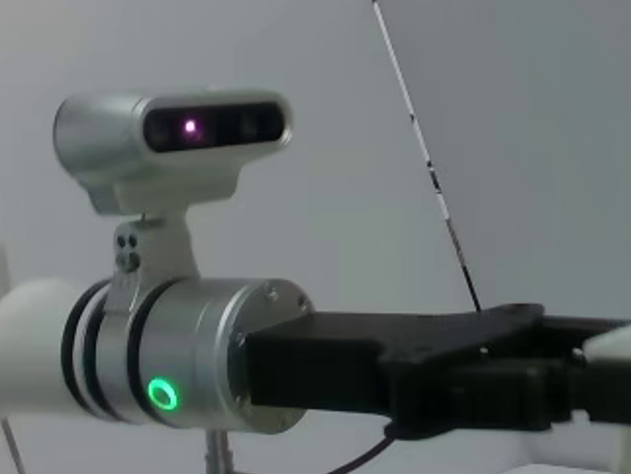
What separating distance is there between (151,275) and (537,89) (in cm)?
45.3

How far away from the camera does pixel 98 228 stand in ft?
3.116

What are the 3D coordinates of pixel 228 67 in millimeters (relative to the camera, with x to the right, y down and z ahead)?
(-73, -142, 995)

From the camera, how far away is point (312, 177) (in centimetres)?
101.4

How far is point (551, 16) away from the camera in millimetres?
833

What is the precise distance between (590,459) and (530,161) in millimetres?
258

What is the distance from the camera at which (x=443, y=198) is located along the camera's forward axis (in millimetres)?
1049

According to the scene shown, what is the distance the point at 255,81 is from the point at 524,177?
0.243 meters

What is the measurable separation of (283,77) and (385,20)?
0.109 metres

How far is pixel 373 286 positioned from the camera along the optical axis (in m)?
1.026

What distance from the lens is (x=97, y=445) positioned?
936 millimetres

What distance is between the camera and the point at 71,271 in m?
0.940

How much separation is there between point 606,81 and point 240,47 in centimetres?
33.3

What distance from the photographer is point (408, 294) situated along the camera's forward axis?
1.037m

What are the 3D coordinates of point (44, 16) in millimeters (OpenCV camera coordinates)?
(-212, -173, 946)

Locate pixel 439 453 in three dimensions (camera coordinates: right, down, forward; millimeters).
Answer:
(108, 189, 1034)

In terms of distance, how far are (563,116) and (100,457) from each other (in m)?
0.439

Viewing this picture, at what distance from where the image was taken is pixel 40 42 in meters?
0.944
